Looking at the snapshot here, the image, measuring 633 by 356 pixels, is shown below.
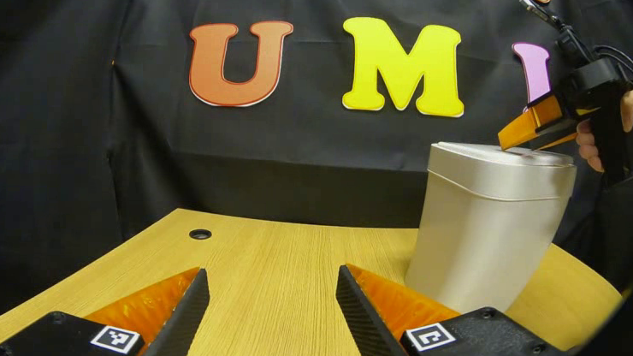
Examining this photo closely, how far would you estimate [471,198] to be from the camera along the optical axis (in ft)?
0.866

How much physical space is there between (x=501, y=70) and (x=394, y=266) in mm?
652

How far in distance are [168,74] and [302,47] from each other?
1.175 ft

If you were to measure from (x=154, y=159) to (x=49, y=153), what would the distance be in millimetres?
294

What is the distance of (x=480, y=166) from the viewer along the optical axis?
0.817ft

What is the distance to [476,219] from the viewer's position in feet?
0.845

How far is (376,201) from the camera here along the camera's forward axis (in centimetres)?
65.6

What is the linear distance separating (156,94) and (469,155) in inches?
27.31

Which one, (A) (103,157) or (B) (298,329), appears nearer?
(B) (298,329)

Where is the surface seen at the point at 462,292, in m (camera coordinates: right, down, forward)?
(0.185, 0.160, 0.276)

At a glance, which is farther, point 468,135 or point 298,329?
point 468,135

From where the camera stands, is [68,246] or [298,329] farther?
[68,246]

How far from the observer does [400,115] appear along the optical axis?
0.635m

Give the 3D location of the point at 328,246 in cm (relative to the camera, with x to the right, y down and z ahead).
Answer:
(2.9, 16.1, 55.6)

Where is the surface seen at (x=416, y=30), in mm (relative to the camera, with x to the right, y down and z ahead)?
(280, -428, 590)

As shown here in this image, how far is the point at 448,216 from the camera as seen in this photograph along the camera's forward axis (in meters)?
0.312

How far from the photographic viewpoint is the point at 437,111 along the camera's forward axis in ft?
2.054

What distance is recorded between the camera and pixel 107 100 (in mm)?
542

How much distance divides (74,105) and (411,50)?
864mm

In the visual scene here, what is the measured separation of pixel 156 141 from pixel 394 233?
2.167 ft

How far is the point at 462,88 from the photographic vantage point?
61.0cm
